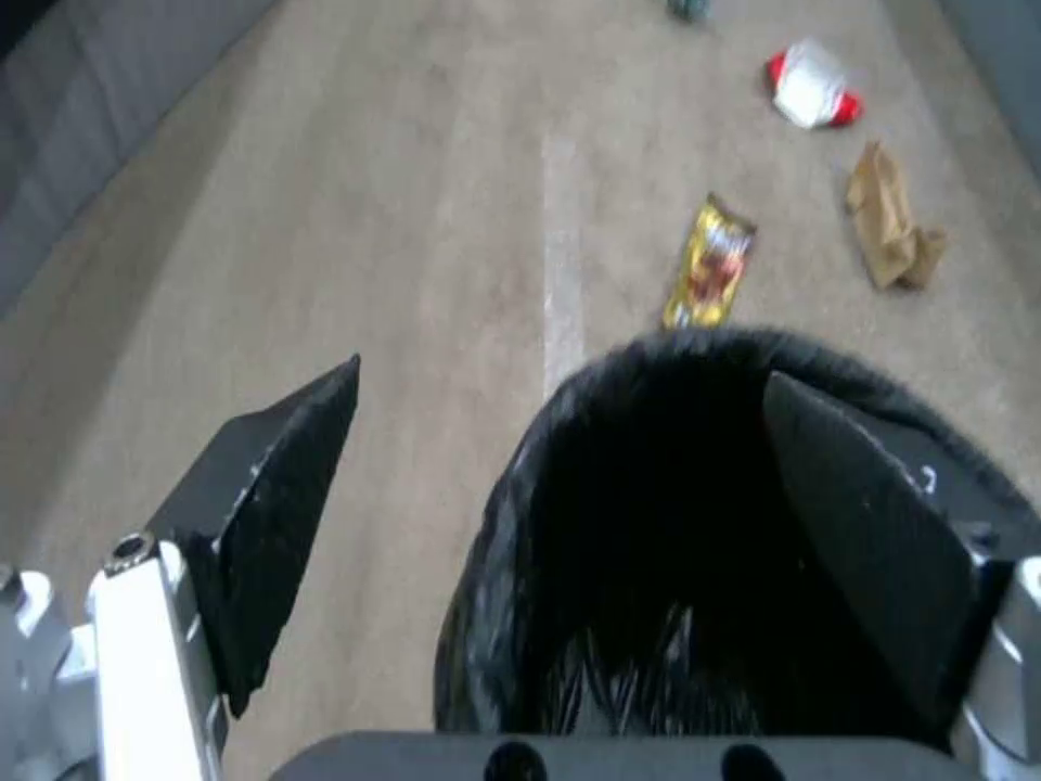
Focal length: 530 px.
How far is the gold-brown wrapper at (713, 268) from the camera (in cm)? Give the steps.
True size ~ 7.9 cm
Endpoints: (681, 258), (741, 278)
Size in pixels = sqrt((741 - 681)**2 + (278 - 258)**2) = 63 px
Distance from the camera = focal length * true size / size in pixels = 530 * 7.9 / 63 = 66.5 cm
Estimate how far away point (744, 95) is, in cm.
85.8
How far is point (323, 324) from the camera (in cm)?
59.0
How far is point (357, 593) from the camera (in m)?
0.468
